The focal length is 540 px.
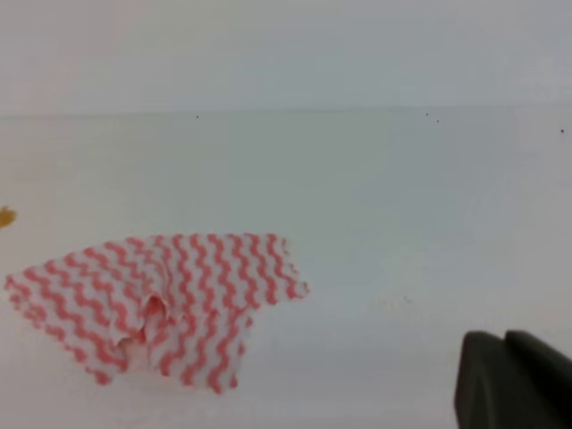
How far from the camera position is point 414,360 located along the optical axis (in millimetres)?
328

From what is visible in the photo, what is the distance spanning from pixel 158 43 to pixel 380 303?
1.167ft

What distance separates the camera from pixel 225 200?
1.482 feet

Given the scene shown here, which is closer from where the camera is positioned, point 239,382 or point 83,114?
point 239,382

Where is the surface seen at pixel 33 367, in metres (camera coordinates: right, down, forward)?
(-0.143, 0.081, 0.324)

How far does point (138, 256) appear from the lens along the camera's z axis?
0.39m

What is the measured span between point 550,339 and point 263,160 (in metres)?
0.28

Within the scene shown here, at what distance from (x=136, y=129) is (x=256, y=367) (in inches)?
12.68

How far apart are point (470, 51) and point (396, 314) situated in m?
0.33

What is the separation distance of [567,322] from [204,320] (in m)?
0.23

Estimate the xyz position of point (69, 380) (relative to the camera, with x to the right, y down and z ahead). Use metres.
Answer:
(-0.119, 0.086, 0.316)

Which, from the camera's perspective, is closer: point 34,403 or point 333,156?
point 34,403

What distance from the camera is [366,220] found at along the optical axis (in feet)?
1.41

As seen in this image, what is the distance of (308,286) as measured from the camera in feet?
1.23

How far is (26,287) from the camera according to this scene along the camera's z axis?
1.194 feet

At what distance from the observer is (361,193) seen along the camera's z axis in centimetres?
45.9

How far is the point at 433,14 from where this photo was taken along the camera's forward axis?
53.6cm

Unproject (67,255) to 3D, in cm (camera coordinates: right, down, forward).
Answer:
(-15.1, 1.8, 39.6)

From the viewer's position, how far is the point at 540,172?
1.597 feet

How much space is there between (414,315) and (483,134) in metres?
0.26
